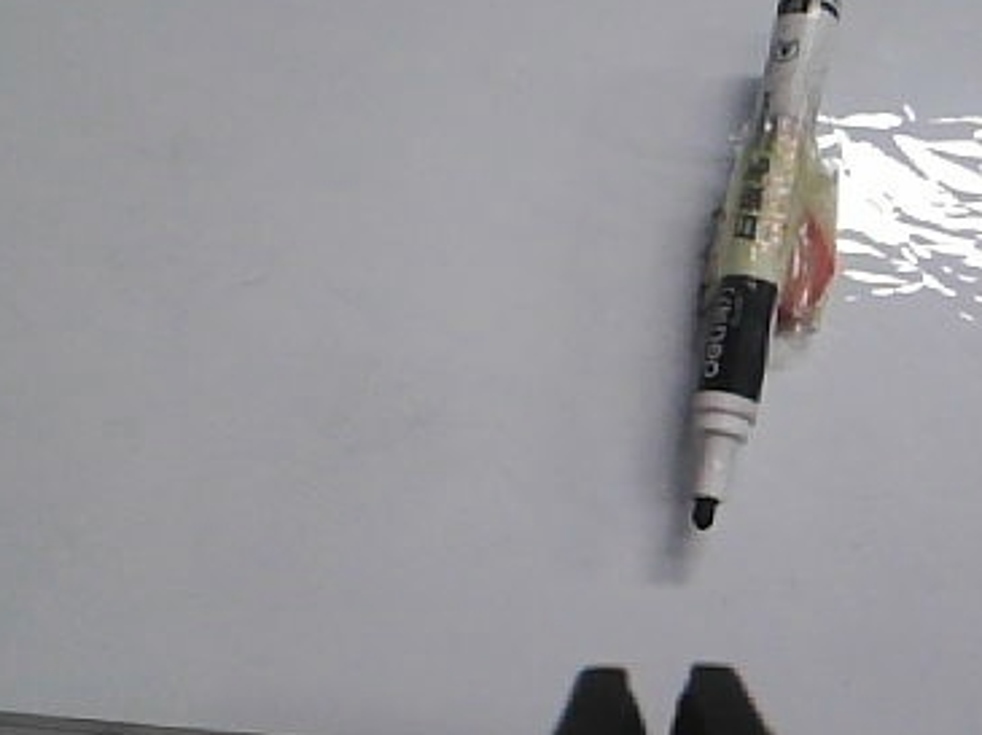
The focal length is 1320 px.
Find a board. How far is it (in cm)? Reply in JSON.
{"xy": [208, 197], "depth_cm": 32.4}
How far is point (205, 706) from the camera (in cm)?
28.4
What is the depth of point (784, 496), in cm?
30.7
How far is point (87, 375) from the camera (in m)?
0.306
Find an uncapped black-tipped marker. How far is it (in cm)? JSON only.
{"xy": [757, 251], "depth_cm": 30.0}
